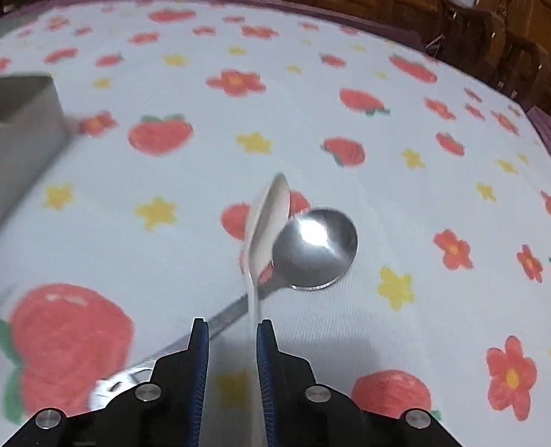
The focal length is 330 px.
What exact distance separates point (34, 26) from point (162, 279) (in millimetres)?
656

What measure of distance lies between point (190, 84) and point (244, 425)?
11.15 inches

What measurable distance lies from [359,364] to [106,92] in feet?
1.008

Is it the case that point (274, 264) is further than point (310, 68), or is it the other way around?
point (310, 68)

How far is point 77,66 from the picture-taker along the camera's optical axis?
1.000ft

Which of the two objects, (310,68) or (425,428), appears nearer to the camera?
(425,428)

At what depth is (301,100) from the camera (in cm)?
29.2

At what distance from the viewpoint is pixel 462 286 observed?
190 millimetres

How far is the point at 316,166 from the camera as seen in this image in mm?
235

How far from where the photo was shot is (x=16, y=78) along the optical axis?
0.623 feet

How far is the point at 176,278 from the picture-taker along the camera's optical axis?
16.3 centimetres

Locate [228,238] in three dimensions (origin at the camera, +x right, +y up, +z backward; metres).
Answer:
(-0.026, -0.008, -0.184)

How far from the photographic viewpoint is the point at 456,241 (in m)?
0.213

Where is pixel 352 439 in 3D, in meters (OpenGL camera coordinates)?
(0.019, -0.047, -0.060)

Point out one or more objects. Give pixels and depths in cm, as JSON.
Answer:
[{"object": "white plastic spoon", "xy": [265, 221], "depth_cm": 16.7}, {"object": "steel spoon", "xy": [314, 244], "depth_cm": 16.3}]

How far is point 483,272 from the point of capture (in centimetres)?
20.1

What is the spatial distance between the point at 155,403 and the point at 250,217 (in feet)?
0.367

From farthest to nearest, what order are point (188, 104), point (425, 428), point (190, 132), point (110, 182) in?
point (188, 104) > point (190, 132) > point (110, 182) > point (425, 428)
